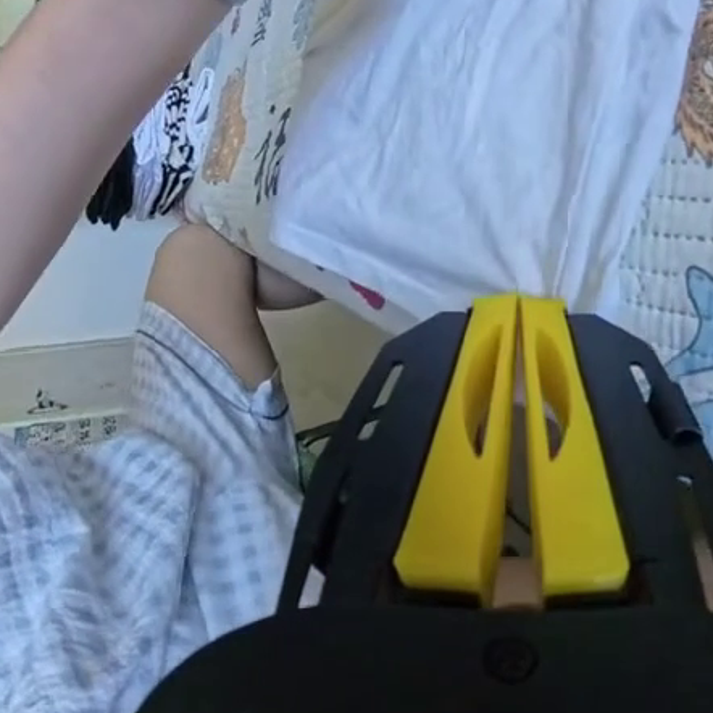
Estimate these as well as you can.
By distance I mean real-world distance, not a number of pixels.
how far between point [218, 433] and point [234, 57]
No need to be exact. about 464 mm
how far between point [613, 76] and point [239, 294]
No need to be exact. about 523 mm
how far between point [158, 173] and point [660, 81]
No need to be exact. about 701 mm
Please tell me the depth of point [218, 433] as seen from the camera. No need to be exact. about 422 mm
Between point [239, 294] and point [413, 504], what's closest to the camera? point [413, 504]
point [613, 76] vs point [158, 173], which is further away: point [158, 173]
